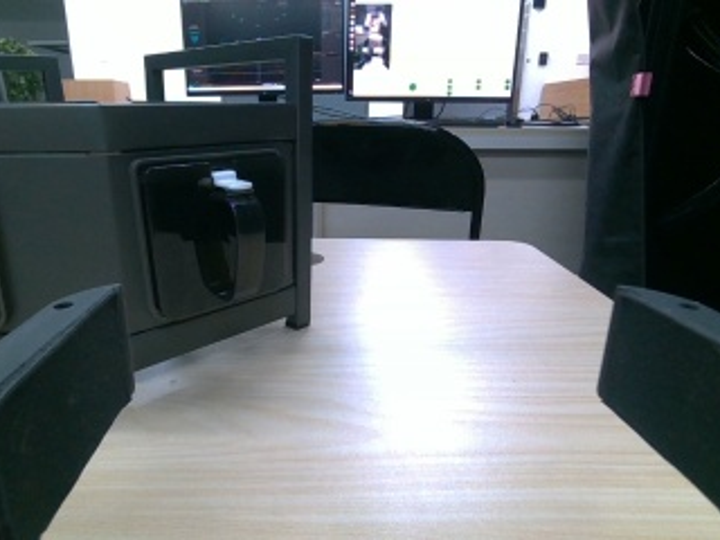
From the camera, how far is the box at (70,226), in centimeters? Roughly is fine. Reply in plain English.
The camera sees the box at (70,226) at a depth of 23 centimeters.

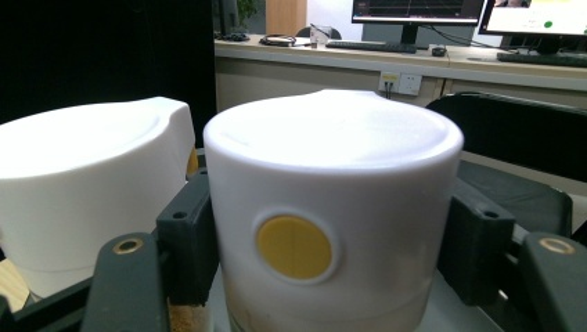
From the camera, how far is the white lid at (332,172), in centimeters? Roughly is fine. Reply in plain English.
The camera sees the white lid at (332,172) at a depth of 6 centimeters.

